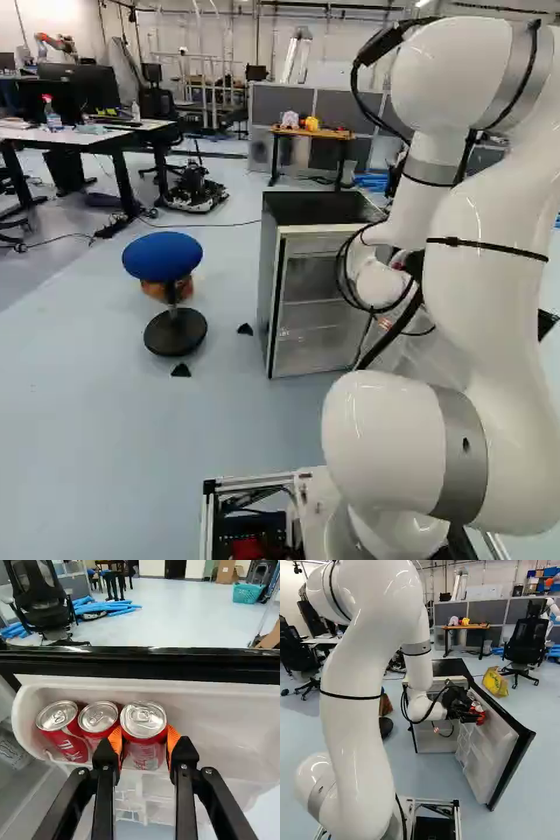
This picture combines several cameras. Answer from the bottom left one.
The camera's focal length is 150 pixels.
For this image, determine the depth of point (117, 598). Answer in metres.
Roughly 3.36 m.
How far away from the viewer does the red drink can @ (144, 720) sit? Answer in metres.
Roughly 0.18 m.
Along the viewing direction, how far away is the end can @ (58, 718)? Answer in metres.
Roughly 0.20 m.
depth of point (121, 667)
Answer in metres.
Roughly 0.18 m.
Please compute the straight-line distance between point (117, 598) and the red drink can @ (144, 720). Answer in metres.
Roughly 3.91 m.
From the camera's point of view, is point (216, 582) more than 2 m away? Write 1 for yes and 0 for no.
1
